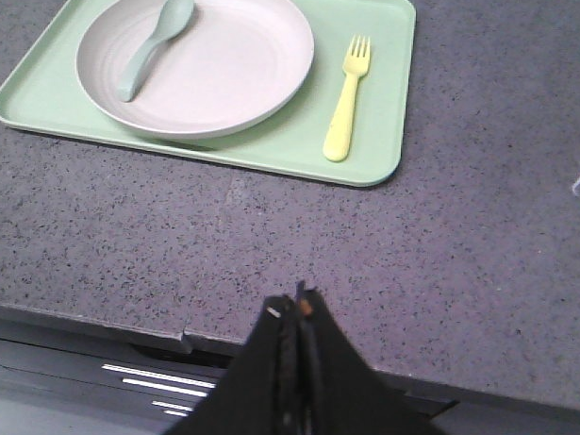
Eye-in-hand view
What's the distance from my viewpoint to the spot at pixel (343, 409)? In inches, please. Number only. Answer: 2.7
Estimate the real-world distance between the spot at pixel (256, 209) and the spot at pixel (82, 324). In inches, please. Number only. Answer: 6.1
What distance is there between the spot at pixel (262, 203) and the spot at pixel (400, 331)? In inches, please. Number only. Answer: 5.7
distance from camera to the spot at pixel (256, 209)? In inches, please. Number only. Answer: 15.0
